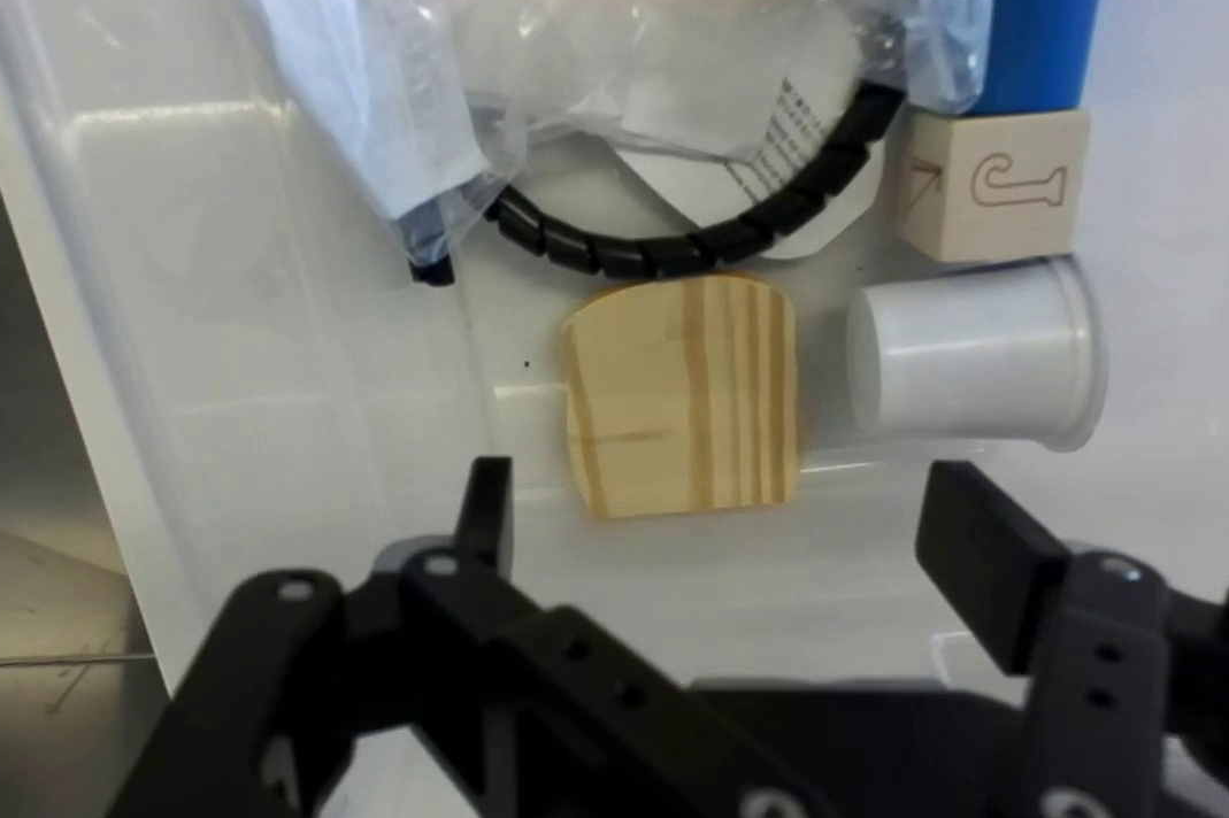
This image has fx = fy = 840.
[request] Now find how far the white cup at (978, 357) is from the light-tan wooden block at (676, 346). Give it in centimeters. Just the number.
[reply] 7.6
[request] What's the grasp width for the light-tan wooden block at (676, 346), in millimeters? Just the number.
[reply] 65
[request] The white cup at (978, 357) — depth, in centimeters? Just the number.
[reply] 19.8
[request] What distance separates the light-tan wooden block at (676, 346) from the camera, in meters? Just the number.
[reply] 0.235
